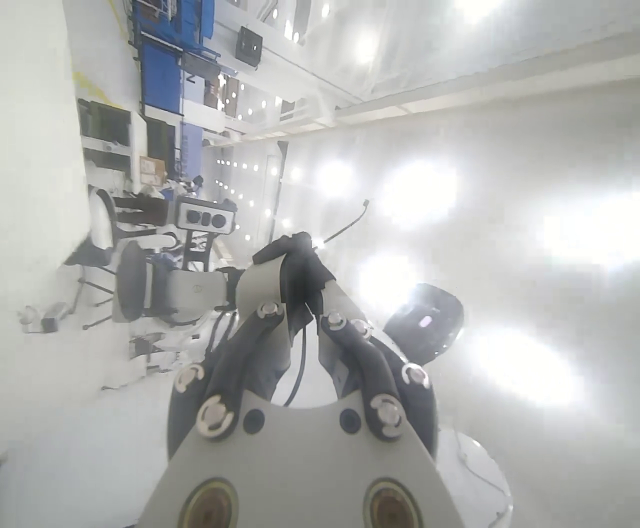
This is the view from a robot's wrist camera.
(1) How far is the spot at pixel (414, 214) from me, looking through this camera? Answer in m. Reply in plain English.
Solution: Approximately 2.53 meters.
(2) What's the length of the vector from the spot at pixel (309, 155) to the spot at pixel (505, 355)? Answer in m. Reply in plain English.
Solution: Just about 4.59 meters.
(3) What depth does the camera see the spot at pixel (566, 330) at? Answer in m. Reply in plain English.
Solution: The camera is 1.54 meters from the spot at pixel (566, 330).
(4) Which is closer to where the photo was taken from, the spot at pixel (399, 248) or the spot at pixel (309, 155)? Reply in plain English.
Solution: The spot at pixel (399, 248) is nearer.
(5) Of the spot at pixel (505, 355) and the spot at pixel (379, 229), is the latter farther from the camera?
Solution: Yes
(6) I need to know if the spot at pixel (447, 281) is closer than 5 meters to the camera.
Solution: Yes
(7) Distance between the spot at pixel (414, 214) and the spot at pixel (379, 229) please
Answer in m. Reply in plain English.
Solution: My estimate is 0.56 meters.
